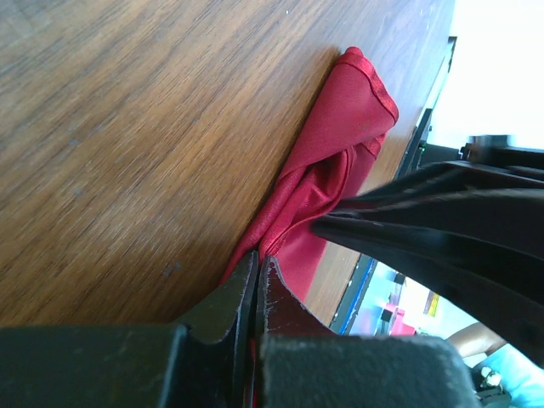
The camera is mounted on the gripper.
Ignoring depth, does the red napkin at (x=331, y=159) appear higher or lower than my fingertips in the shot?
Higher
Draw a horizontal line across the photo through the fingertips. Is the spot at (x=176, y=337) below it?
Yes
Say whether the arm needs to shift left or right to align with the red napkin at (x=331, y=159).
Right
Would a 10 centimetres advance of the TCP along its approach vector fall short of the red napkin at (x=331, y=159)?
No
